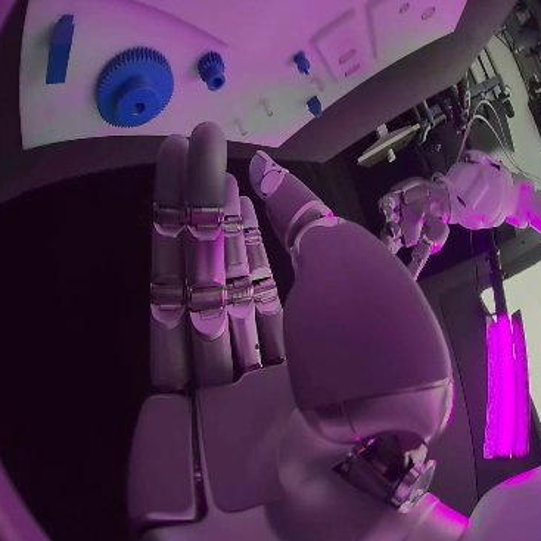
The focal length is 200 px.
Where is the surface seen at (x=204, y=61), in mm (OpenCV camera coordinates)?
(-59, -133, 121)

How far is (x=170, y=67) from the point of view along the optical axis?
0.111 metres

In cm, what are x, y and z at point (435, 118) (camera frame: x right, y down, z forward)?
(110.5, -81.7, 87.6)

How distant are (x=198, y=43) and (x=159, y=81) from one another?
0.121 feet

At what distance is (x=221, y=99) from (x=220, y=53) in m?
0.057

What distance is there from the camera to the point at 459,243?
2.015m

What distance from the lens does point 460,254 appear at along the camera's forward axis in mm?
2030

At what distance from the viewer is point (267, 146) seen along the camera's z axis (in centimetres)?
36.7

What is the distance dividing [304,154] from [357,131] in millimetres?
202

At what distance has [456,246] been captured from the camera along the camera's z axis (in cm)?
205.6

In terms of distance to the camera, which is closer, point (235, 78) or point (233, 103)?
point (235, 78)

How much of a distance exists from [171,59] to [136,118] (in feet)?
0.148

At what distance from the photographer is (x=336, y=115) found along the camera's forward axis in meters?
0.359

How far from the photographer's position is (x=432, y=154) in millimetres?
1682

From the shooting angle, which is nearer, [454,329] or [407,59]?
[407,59]

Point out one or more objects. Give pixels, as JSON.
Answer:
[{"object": "round blue gear", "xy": [128, 86]}]

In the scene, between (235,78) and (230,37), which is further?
(235,78)

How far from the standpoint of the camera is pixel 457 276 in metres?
1.901
